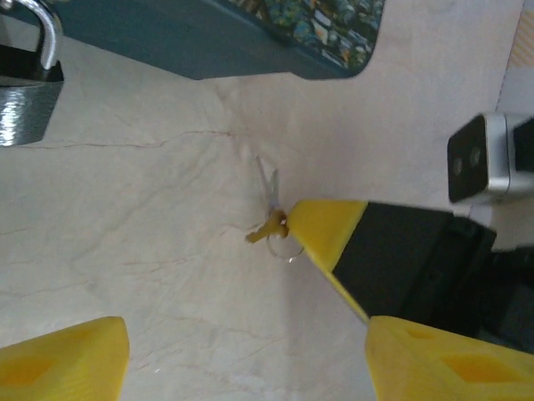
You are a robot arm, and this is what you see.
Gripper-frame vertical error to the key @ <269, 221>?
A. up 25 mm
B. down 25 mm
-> B.
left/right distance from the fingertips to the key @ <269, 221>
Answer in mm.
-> Right 14 mm.
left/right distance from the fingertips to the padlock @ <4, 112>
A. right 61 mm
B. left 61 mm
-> B.
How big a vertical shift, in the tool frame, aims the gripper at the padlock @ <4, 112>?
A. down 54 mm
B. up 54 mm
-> B.
